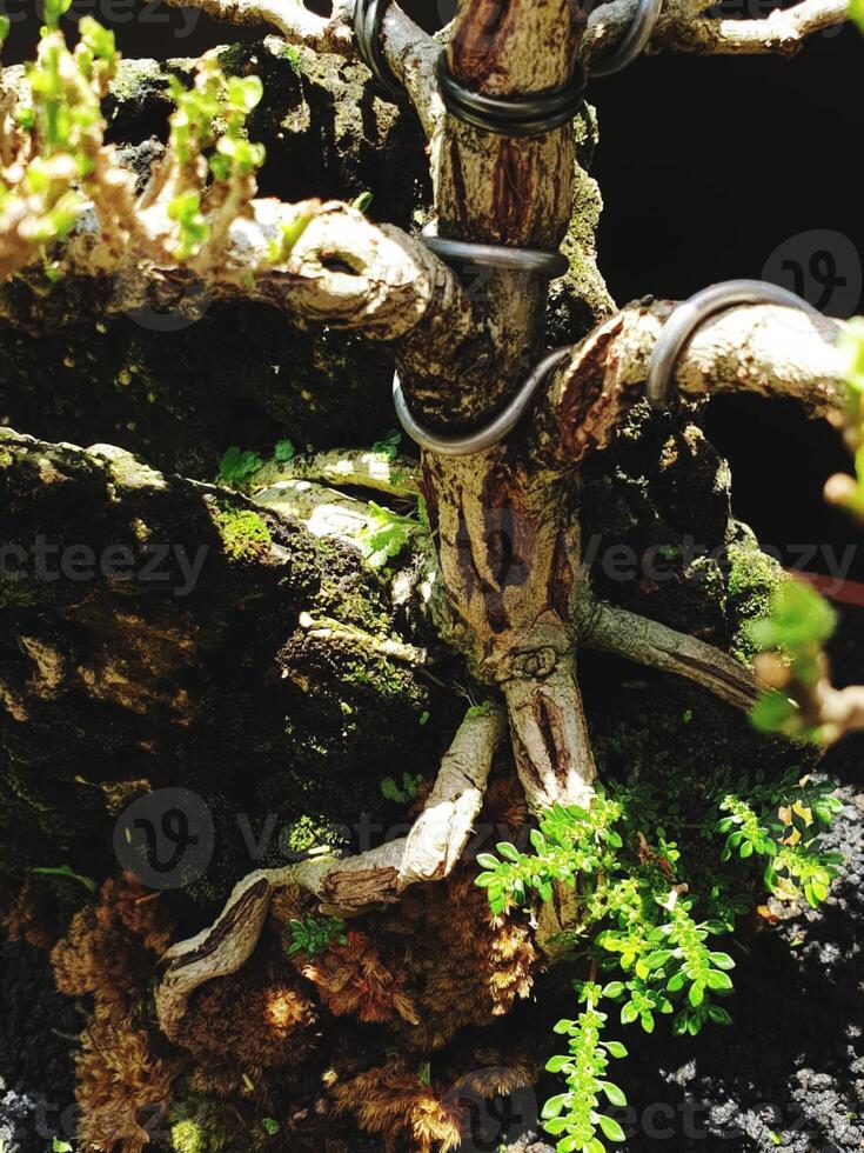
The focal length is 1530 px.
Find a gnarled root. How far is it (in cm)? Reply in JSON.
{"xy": [343, 874], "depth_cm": 39.2}
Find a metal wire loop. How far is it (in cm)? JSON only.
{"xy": [491, 428], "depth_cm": 34.4}
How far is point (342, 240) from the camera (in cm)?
30.5
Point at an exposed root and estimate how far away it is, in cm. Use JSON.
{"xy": [551, 737], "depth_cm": 39.1}
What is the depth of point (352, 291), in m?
0.31
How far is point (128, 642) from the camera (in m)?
0.38
